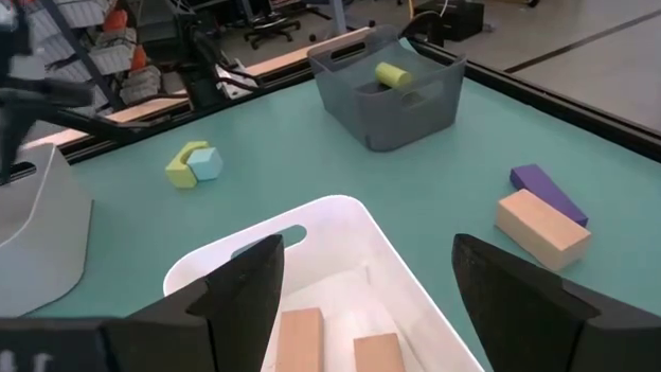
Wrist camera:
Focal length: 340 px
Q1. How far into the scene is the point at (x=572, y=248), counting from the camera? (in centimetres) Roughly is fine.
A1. 24

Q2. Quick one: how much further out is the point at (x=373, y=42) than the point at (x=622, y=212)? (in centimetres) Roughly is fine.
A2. 24

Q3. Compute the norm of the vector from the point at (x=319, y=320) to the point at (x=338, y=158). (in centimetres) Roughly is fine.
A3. 21

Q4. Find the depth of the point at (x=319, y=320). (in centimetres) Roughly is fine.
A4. 24

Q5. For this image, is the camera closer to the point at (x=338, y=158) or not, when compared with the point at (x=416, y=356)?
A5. No

